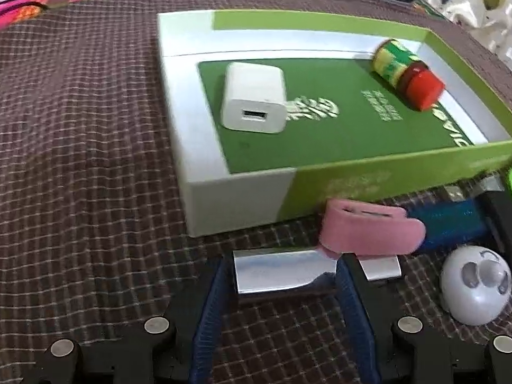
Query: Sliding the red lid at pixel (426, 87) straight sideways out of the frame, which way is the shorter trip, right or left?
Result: right
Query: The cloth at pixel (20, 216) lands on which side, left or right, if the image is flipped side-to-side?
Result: right
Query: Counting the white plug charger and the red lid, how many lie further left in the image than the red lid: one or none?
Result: one
